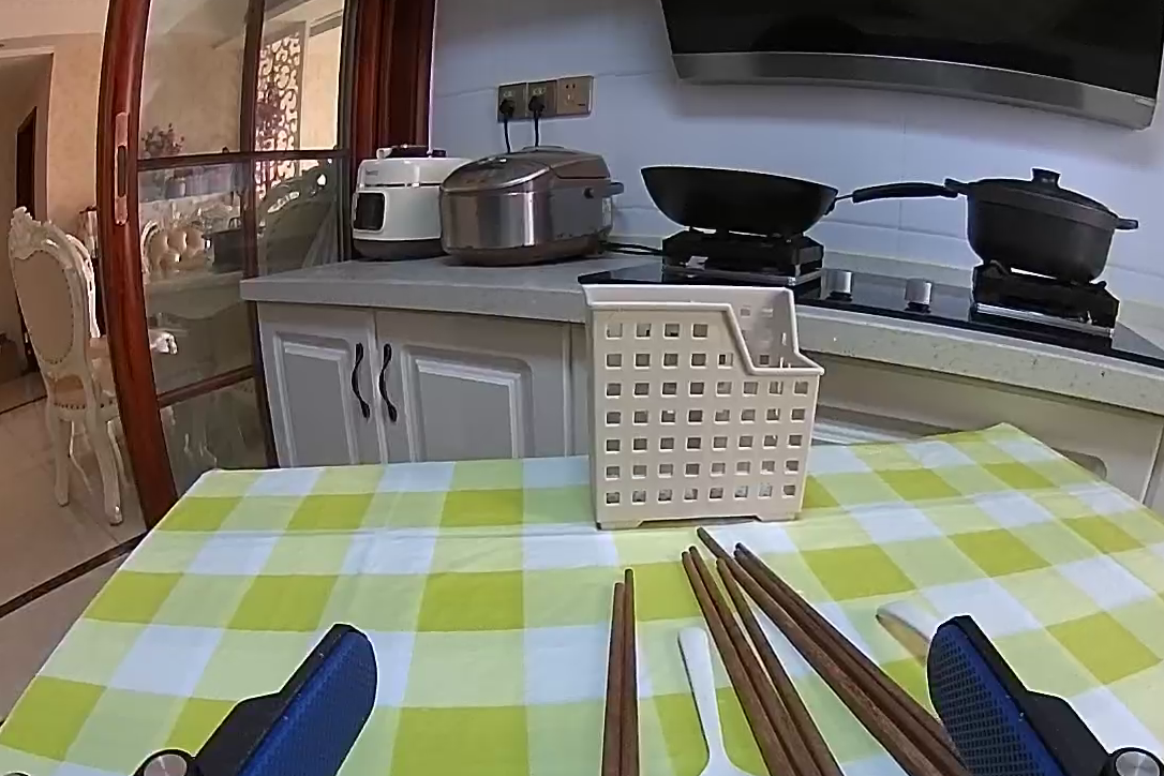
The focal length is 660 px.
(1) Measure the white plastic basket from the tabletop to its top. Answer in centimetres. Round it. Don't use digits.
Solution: fifteen centimetres
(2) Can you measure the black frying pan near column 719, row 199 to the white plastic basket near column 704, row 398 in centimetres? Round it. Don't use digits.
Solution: fifty-eight centimetres
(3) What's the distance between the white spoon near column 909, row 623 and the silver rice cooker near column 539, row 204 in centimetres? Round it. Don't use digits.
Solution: ninety-four centimetres
